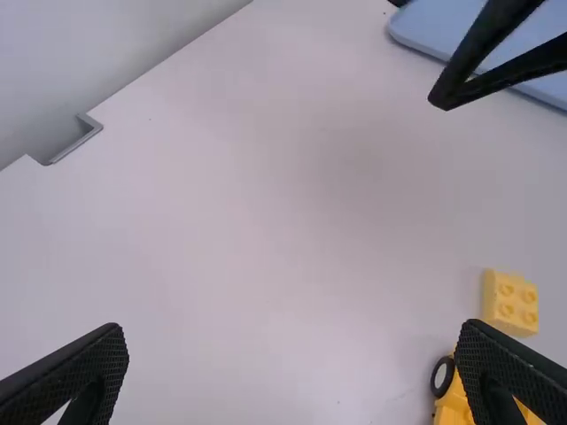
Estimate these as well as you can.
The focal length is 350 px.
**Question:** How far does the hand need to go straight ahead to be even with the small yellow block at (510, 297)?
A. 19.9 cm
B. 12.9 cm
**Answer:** B

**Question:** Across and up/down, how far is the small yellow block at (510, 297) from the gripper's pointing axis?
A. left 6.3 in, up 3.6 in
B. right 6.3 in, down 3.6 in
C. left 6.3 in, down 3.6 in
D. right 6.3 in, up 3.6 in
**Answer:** B

